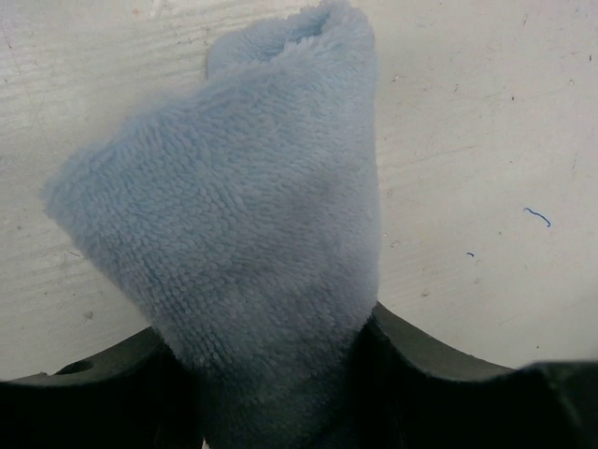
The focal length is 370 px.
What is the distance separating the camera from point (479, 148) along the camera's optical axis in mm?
166

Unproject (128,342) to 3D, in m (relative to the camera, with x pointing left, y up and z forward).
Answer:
(0.043, -0.028, 0.088)

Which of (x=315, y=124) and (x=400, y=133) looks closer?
(x=315, y=124)

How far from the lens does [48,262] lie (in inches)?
4.99

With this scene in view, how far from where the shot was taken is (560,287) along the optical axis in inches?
8.43

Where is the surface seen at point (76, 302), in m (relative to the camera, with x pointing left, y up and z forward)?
(0.085, -0.028, 0.134)

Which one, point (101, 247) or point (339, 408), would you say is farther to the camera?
point (339, 408)

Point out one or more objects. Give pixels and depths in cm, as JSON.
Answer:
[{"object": "light blue towel", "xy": [243, 234], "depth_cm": 8.0}]

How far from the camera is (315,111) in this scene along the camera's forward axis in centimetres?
8.9

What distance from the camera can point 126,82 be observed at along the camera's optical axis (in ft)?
0.39

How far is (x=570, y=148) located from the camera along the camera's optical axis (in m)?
0.18

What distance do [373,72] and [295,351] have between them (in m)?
0.10

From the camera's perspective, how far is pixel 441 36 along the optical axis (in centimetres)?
14.4

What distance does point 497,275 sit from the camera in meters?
0.20

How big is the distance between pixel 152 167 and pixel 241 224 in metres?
0.02

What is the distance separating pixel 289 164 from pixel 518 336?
0.667 ft

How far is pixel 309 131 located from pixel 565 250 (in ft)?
0.63
